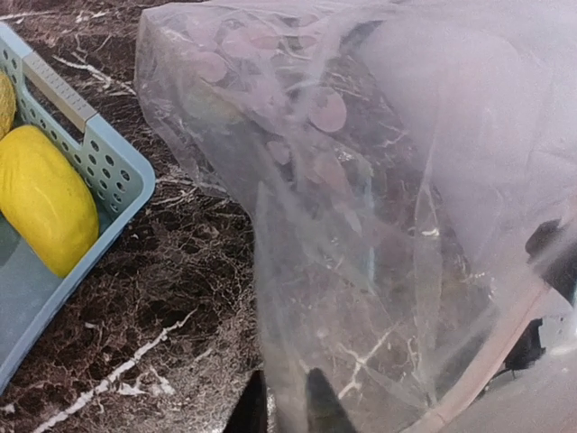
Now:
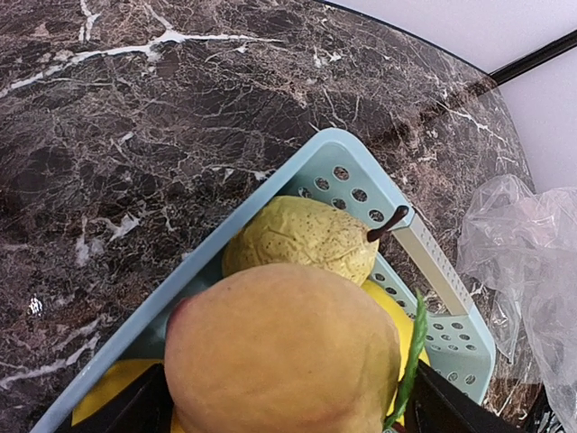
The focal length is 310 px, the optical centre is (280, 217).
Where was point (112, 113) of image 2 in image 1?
out of view
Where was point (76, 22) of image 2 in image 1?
out of view
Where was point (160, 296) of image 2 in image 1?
out of view
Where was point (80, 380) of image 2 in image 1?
out of view
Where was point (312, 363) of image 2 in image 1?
out of view
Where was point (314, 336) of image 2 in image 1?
out of view
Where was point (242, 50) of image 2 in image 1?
[19, 21]
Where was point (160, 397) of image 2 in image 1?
on the gripper
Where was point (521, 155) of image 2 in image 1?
[378, 95]
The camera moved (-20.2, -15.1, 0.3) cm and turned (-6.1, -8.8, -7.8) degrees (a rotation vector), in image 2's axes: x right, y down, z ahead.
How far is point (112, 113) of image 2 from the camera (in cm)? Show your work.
Match in image 1: out of view, so can't triangulate
Depth ≈ 16.9 cm
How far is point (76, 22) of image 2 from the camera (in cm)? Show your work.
Match in image 1: out of view, so can't triangulate
Depth ≈ 16.3 cm
